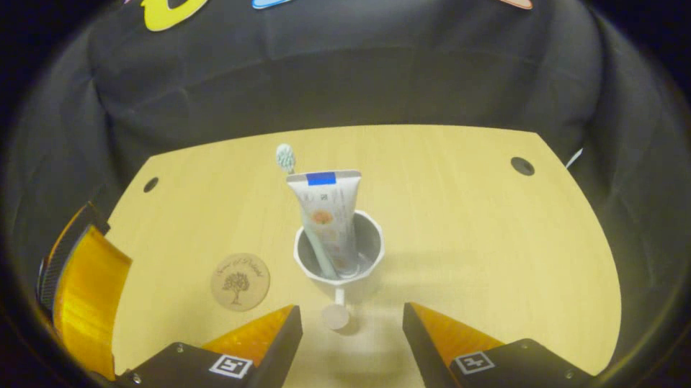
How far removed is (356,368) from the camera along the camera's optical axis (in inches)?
6.78

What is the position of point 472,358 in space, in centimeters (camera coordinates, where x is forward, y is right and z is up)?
(5.8, 5.0, -7.2)

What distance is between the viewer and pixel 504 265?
0.228m

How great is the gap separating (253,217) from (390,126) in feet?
1.154

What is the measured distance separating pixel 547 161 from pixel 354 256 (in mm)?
474

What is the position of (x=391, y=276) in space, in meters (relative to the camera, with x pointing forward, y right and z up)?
(0.247, 0.053, -0.108)

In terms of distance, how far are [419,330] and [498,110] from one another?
56.8cm

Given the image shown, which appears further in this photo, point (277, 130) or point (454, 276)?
point (277, 130)

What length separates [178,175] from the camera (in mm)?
458

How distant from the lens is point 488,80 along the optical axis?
0.387 metres

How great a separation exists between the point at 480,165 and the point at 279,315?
39.7 centimetres

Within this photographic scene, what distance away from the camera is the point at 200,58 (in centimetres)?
40.0

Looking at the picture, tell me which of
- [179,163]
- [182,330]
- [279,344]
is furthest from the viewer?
[179,163]

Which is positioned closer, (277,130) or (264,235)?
(264,235)

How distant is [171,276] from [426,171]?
1.510ft

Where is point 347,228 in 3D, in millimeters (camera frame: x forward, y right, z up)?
(171, 2, -29)

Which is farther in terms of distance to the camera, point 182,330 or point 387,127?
point 387,127

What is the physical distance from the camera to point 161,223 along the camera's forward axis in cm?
34.8

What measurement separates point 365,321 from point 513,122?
1.976 feet

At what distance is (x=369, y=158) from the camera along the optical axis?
1.324ft

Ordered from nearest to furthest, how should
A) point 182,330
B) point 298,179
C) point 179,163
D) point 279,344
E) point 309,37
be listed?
1. point 279,344
2. point 298,179
3. point 182,330
4. point 309,37
5. point 179,163

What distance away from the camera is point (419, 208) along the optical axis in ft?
1.026

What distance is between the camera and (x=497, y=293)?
205 mm
